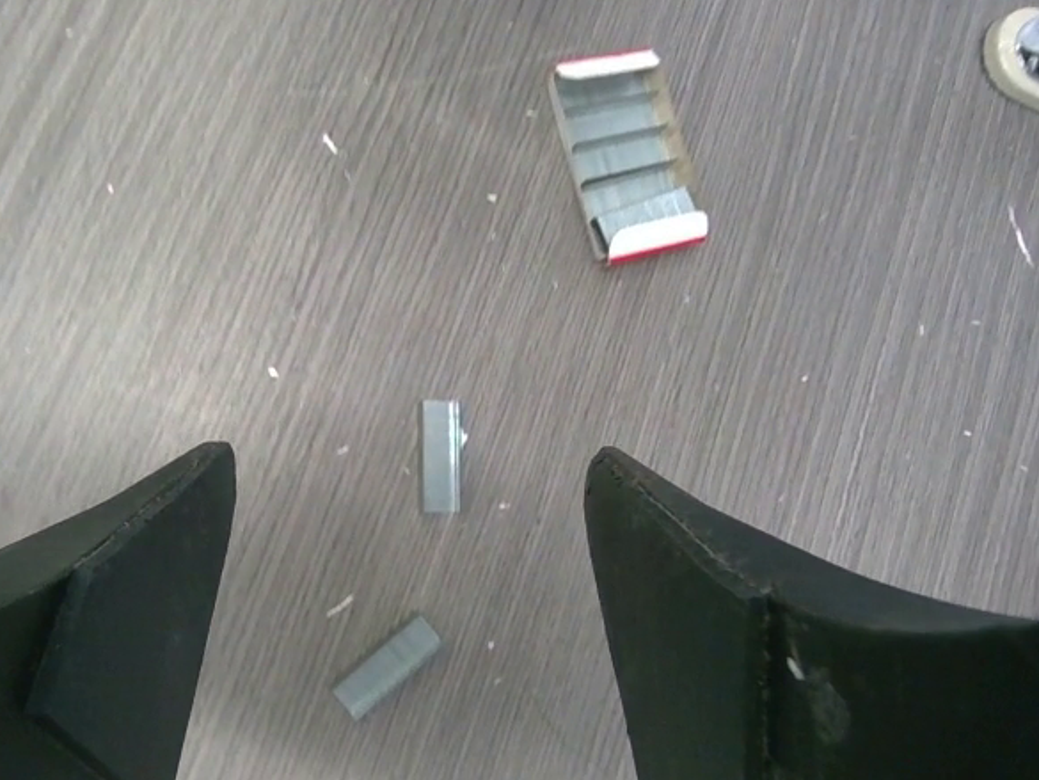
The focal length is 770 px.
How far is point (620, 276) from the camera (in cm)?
26.9
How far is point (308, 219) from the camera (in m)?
0.252
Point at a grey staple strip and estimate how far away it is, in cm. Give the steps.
Location: (414, 644)
Endpoints: (344, 704), (432, 629)
Apparent size = sqrt((432 - 344)**2 + (704 - 629)**2) = 116 px
True size ~ 3.5 cm
Depth = focal length * true size / apparent size = 770 * 3.5 / 116 = 23.2 cm
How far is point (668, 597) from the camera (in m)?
0.100
